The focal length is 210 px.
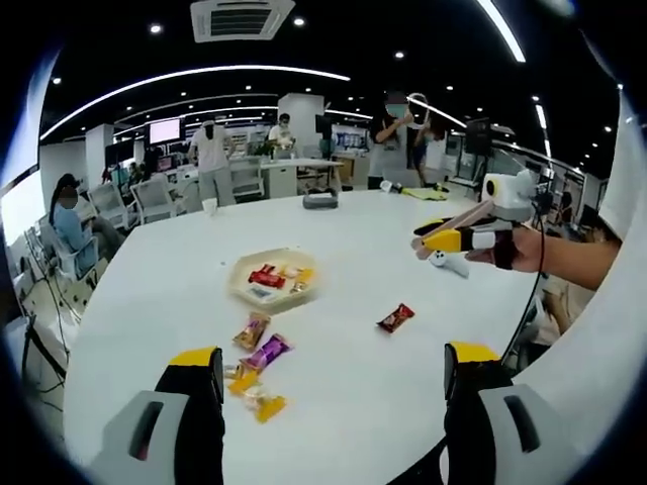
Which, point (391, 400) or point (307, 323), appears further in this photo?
point (307, 323)

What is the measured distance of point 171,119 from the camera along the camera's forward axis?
1788 millimetres

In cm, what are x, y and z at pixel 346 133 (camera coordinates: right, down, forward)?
(45.3, -308.7, 519.1)

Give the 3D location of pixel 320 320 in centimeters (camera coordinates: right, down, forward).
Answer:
(-1.6, 13.6, 38.7)

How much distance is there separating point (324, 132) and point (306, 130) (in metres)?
1.703

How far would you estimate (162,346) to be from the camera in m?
0.276

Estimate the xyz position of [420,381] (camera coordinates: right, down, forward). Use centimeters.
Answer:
(14.2, 20.8, 26.6)

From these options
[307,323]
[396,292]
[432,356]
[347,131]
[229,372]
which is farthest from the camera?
[347,131]

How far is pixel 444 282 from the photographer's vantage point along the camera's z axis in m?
0.503

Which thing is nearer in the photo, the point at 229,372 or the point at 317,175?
the point at 229,372

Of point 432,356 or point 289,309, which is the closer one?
point 432,356

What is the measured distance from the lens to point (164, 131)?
177.9cm

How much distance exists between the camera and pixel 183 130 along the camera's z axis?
6.564 feet

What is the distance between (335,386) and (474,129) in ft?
7.217

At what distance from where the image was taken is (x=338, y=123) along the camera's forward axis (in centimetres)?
524.5

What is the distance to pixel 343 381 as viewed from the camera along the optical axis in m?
0.274

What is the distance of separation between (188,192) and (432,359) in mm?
2747

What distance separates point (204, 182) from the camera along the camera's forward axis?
2048 millimetres

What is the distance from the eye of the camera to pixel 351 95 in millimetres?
4840

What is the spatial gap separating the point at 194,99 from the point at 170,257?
5.748m

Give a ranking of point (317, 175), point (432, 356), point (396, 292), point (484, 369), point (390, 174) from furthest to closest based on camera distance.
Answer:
1. point (317, 175)
2. point (390, 174)
3. point (396, 292)
4. point (432, 356)
5. point (484, 369)

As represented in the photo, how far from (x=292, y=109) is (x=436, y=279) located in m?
5.808

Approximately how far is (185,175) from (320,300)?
9.078 feet
